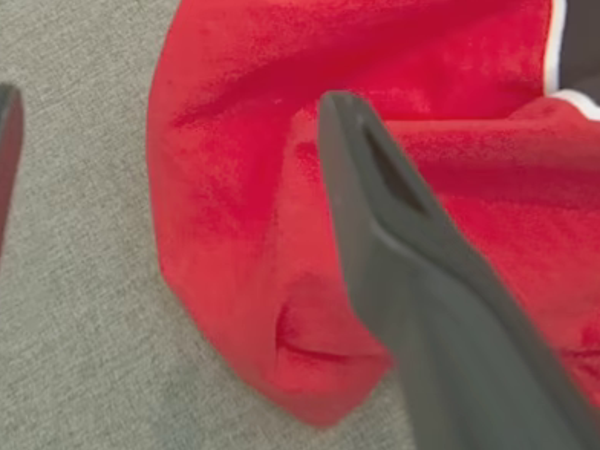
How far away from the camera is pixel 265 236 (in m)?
0.199

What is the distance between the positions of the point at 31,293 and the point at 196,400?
6.0 cm

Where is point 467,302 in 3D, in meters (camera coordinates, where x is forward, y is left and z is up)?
(0.078, -0.015, -0.007)

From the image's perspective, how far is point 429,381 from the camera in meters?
0.079

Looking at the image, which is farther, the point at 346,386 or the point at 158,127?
the point at 158,127

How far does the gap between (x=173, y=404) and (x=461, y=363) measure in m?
0.159

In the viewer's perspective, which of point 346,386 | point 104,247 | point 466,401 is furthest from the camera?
point 104,247

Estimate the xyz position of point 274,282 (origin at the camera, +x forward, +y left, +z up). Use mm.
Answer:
(187, 6, -13)

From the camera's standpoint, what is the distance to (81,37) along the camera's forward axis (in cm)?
26.2

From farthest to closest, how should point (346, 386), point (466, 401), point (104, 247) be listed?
1. point (104, 247)
2. point (346, 386)
3. point (466, 401)

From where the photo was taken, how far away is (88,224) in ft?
0.779

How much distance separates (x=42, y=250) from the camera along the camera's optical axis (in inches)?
9.25

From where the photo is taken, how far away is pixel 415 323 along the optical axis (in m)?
0.081

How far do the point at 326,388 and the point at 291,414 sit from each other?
0.114 feet

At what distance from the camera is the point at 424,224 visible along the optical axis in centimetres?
8.6

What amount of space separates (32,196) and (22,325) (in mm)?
42

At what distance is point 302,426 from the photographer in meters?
0.220

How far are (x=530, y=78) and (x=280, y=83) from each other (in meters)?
0.059

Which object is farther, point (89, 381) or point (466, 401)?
point (89, 381)

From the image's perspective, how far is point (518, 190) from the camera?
0.596ft

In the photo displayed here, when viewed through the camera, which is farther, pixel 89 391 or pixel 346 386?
pixel 89 391

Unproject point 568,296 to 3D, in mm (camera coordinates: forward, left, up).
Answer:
(189, -59, -15)

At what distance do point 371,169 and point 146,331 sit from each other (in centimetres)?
15.0
